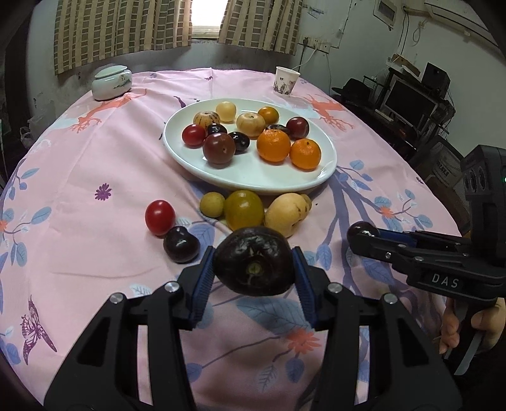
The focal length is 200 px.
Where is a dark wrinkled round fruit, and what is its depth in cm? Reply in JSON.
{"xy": [254, 260], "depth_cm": 10.0}
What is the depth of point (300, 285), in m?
0.091
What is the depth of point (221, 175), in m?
0.228
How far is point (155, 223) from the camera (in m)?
0.157
